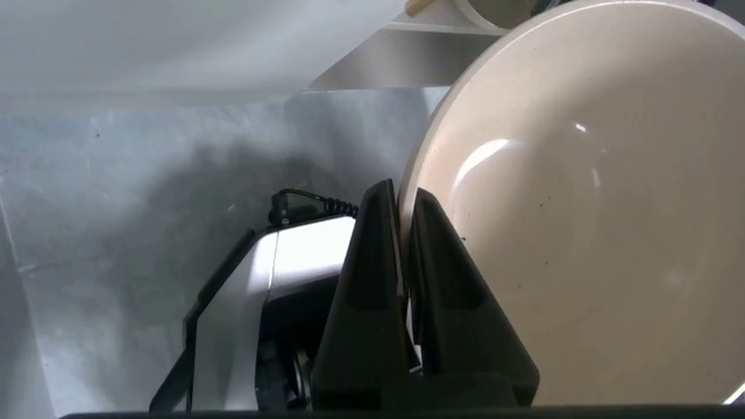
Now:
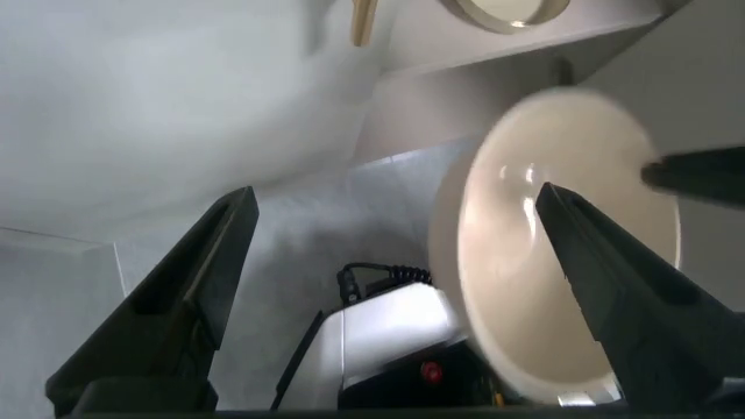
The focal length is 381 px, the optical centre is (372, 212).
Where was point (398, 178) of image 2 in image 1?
[331, 110]
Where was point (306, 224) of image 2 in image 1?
[232, 137]
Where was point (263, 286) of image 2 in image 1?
[176, 195]
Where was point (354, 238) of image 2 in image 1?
[278, 160]
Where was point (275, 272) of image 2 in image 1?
[191, 182]
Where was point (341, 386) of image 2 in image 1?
[266, 300]
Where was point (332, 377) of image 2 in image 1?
[258, 291]
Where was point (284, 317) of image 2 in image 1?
[195, 228]
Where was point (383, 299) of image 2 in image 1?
[315, 227]
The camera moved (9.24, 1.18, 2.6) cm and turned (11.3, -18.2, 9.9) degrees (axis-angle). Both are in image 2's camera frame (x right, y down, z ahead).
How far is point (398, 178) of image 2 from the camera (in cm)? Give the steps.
In image 1: (331, 110)
Lens distortion: small
Corrected for the turn = (331, 110) rotated by (-11.3, 18.2, -9.9) degrees = (442, 185)
Disparity in x = 442 − 398 = 44 px
Pixels from centre = 442 − 372 = 70 px
Depth = (focal length × move right − pixels from centre × move ahead) / disparity = (381 × 9.24 − 70 × 2.6) / 44 = (3520.44 − 182) / 44 = 3338.44 / 44 = 75.9 cm
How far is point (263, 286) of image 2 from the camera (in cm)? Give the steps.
In image 1: (176, 195)
Lens distortion: small
Corrected for the turn = (176, 195) rotated by (-11.3, 18.2, -9.9) degrees = (315, 290)
Disparity in x = 315 − 263 = 52 px
Pixels from centre = 315 − 372 = -57 px
Depth = (focal length × move right − pixels from centre × move ahead) / disparity = (381 × 9.24 − (-57) × 2.6) / 52 = (3520.44 − (-148.2)) / 52 = 3668.64 / 52 = 70.6 cm
